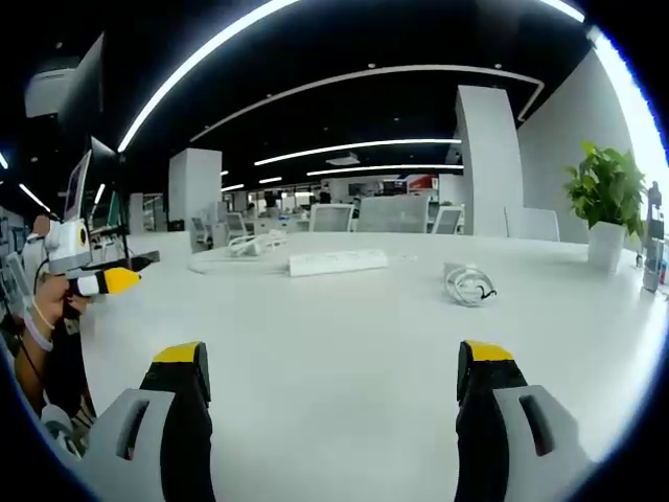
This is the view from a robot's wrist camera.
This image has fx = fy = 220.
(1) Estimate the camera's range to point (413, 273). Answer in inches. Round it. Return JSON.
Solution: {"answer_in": 16}
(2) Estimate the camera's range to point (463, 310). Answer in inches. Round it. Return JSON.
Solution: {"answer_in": 9}
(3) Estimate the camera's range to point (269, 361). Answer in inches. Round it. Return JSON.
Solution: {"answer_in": 6}
